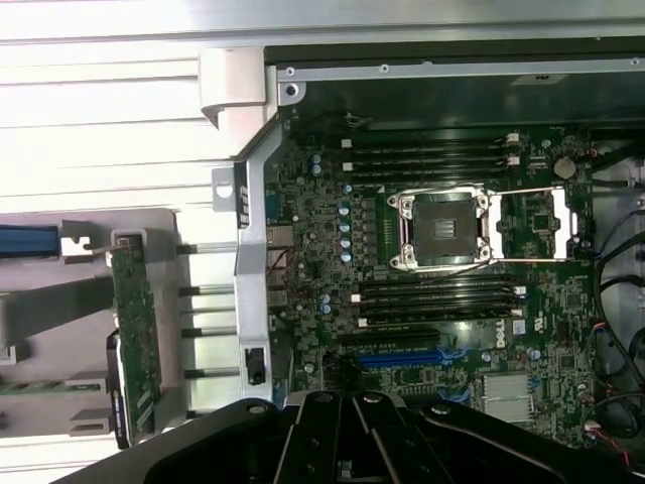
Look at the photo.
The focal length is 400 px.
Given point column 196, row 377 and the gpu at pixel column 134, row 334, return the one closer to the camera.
the gpu at pixel column 134, row 334
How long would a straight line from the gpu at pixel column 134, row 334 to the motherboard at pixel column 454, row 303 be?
approx. 27.3 cm
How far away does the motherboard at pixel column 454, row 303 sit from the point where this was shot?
approx. 36.0 cm
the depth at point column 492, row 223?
approx. 35.3 cm
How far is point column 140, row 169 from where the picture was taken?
approx. 37.1 cm
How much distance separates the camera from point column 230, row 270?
approx. 37.6 cm
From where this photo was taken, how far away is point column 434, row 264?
approx. 36.1 cm
